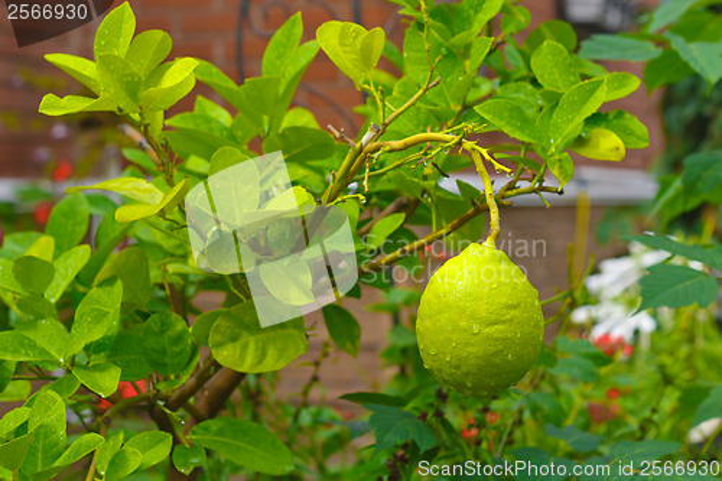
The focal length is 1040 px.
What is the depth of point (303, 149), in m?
0.680
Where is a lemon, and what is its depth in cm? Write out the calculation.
Location: (480, 322)
Edge pixels: (477, 396), (483, 244)
Size in pixels = √((483 − 477)² + (396 − 244)²) = 152 px
True size ≈ 8.0 cm
Depth = focal length × true size / size in pixels = 1040 × 8.0 / 152 = 54.7 cm
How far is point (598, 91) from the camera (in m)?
0.600
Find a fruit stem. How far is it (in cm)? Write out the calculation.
Location: (488, 200)
Edge pixels: (477, 150), (496, 246)
Size in pixels = √((496 − 477)² + (246 − 150)²) = 98 px
True size ≈ 5.2 cm
Depth = focal length × true size / size in pixels = 1040 × 5.2 / 98 = 55.2 cm
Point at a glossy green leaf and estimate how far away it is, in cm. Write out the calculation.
Location: (244, 444)
Edge pixels: (195, 426), (293, 462)
Size in pixels = √((293 − 195)² + (462 − 426)²) = 104 px
True size ≈ 6.4 cm
Depth = focal length × true size / size in pixels = 1040 × 6.4 / 104 = 64.0 cm
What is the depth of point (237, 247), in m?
0.597
